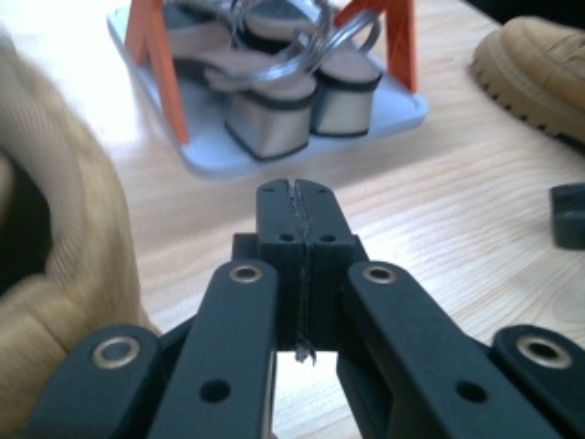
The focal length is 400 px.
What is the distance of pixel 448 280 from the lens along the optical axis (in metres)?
0.272

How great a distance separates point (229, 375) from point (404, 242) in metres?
0.248

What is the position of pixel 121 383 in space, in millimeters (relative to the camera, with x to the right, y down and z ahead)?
(-23, 22, 52)

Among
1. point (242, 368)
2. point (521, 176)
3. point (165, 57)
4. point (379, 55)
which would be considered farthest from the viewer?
point (379, 55)

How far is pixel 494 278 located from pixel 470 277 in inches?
0.70

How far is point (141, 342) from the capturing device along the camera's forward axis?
0.060 m

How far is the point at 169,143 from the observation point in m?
0.300

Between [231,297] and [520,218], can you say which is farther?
[520,218]

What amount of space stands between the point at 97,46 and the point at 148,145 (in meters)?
0.148

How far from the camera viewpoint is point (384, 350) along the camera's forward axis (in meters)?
0.063

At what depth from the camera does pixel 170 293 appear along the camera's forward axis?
0.734 ft

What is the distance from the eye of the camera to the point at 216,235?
25.6 cm

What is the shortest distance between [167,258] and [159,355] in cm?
18.6

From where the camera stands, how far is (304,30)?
0.401 metres

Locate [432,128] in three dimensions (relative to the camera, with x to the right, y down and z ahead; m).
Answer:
(0.131, -0.085, 0.383)

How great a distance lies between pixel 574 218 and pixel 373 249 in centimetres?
12.3

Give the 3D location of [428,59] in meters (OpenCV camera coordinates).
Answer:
(0.158, -0.187, 0.474)

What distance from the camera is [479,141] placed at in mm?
385

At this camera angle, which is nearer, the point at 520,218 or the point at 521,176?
the point at 520,218

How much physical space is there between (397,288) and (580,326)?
10.40 inches

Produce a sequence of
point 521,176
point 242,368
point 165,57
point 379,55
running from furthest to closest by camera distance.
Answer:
1. point 379,55
2. point 521,176
3. point 165,57
4. point 242,368

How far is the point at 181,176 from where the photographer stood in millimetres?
282

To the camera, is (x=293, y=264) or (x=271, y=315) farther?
(x=293, y=264)
